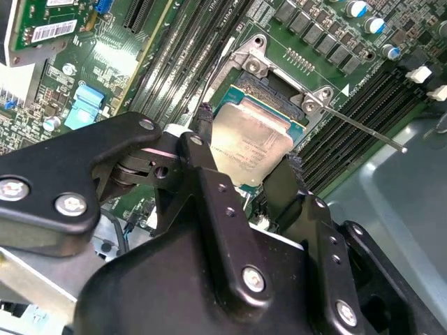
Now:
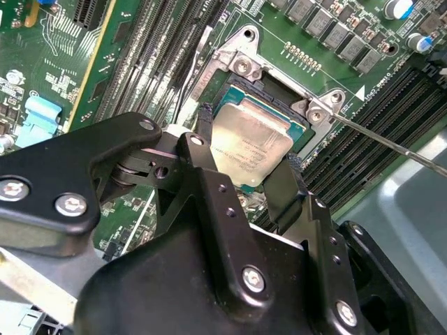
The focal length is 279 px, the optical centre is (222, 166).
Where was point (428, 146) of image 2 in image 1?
[400, 134]
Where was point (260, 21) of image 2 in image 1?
[267, 31]
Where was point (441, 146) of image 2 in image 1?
[410, 134]
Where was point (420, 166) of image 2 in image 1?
[394, 150]
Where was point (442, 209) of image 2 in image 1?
[406, 182]
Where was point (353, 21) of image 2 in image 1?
[339, 34]
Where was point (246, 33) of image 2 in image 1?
[256, 40]
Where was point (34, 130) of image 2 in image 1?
[80, 113]
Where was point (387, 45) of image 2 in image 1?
[366, 53]
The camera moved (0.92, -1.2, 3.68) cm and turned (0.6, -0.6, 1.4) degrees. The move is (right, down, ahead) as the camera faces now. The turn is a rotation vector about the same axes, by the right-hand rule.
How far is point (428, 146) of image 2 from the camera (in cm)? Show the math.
In image 1: (400, 134)
Lens distortion: small
With the camera's turn undone = (400, 134) rotated by (-0.6, 0.6, -1.4) degrees = (403, 132)
Shift in x = 403 - 428 = -25 px
Pixels from centre = 403 - 222 = 181 px
Depth = (focal length × move right - pixels from centre × move ahead) / shift = (279 × 0.92 - 181 × 3.68) / (-25) = (256.68 - 666.08) / (-25) = -409.4 / (-25) = 16.4 cm
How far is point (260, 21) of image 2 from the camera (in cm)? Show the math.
In image 1: (267, 31)
Lens distortion: small
With the camera's turn undone = (267, 31) rotated by (-0.6, 0.6, -1.4) degrees = (267, 33)
Shift in y = 33 - 21 = 12 px
Pixels from centre = 33 - 166 = -133 px
Depth = (focal length × move down - pixels from centre × move ahead) / shift = (279 × (-1.2) - (-133) × 3.68) / 12 = (-334.8 - (-489.44)) / 12 = 154.64 / 12 = 12.9 cm
